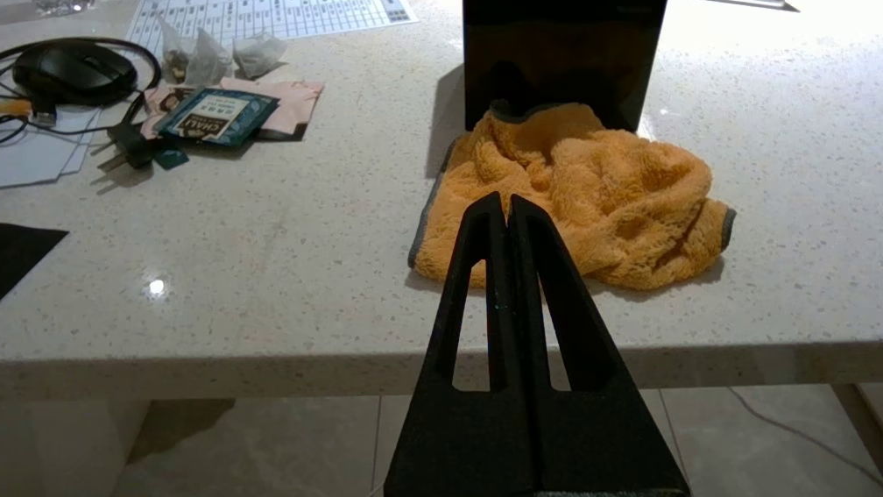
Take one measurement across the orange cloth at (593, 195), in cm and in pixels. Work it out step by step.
Actual span ≈ 17.3 cm
Endpoints: (436, 188), (718, 202)
Apparent span = sqrt((718 - 436)^2 + (202 - 188)^2) = 282 px
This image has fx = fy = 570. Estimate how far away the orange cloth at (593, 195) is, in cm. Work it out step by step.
Depth = focal length * actual span / apparent span = 570 * 17.3 / 282 = 35.0 cm
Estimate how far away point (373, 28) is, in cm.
60.2
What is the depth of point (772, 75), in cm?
50.6
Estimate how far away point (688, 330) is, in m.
0.296
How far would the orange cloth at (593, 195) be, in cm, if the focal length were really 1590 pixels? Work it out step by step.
Depth = focal length * actual span / apparent span = 1590 * 17.3 / 282 = 97.5 cm
